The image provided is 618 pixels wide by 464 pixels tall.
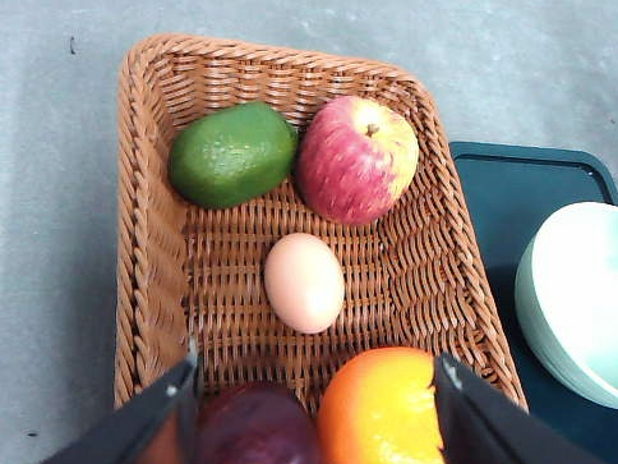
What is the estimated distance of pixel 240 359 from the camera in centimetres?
32.0

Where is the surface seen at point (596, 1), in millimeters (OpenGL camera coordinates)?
(315, 251, -631)

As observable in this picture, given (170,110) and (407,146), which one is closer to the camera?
(407,146)

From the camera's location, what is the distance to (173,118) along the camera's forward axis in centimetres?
36.1

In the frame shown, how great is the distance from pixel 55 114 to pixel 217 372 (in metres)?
0.195

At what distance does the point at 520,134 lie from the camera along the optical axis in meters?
0.491

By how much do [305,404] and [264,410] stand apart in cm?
7.0

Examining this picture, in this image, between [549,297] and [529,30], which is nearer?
[549,297]

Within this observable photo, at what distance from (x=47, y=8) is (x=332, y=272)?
278 millimetres

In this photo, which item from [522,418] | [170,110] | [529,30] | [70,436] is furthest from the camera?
[529,30]

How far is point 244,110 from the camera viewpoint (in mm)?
331

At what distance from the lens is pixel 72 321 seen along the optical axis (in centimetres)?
31.4

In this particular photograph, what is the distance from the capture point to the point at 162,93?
1.144ft

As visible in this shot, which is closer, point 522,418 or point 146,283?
point 522,418

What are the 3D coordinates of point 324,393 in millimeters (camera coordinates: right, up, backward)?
(8, -82, -294)

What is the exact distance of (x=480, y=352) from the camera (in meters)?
0.313

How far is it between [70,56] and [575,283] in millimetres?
384

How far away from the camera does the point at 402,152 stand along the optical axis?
333mm

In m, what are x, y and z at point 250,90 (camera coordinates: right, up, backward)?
(-0.037, 0.091, -0.373)

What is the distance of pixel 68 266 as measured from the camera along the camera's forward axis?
1.076ft

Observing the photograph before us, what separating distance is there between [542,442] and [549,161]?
1.413 ft

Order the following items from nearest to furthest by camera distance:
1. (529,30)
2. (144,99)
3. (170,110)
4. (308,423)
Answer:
(308,423)
(144,99)
(170,110)
(529,30)

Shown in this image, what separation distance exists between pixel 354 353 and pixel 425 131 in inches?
5.85
